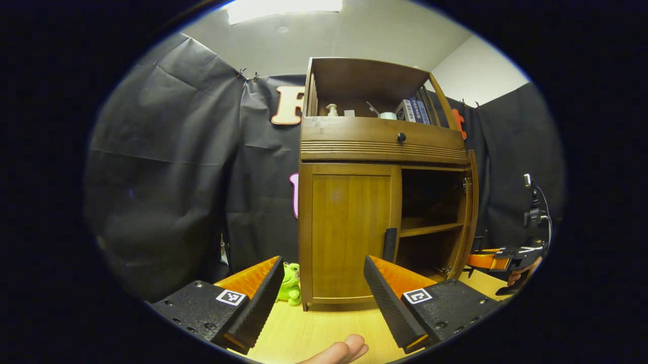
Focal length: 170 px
(1) Is pixel 278,255 further away from the camera than pixel 389,187? Reply YES or NO.
Solution: YES.
(2) From where this photo was taken, how far away is pixel 218,94? No need to be exact.
Solution: About 52 cm.
(3) Work out how far pixel 455,193 is from the camera's viewpoint. No need to be exact.
Solution: About 48 cm.
(4) Roughly how far is pixel 278,255 from pixel 249,95 in the actual scene? No need to be exact.
Solution: About 101 cm.
(5) What distance separates pixel 449,140 from the camera? No need to be exact.
Solution: About 39 cm.
(6) Identify whichever of pixel 249,95 and pixel 335,196 lies farther from the camera.
Solution: Pixel 249,95.
(7) Pixel 218,94 from pixel 335,196, distance? No need to be exact.
Solution: About 74 cm.
